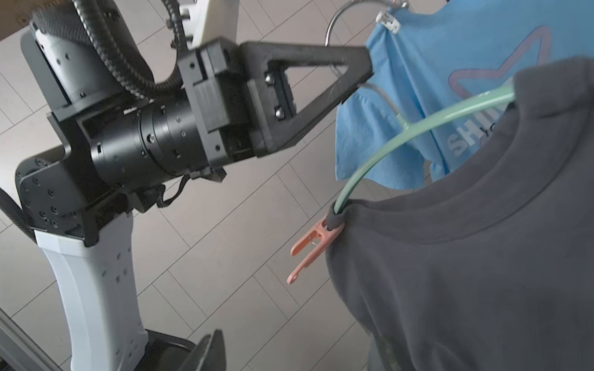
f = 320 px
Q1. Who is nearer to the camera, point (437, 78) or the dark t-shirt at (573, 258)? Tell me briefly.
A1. The dark t-shirt at (573, 258) sits closer.

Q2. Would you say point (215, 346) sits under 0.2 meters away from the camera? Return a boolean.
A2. True

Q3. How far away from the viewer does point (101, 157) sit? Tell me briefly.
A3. Approximately 0.239 meters.

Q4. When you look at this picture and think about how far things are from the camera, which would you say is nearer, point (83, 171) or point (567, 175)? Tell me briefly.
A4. Point (567, 175), I think.

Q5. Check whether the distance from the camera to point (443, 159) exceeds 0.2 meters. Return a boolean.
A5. True

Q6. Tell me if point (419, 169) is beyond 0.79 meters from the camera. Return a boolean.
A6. False

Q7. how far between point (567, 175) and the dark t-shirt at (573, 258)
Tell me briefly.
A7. 0.039 meters or so.

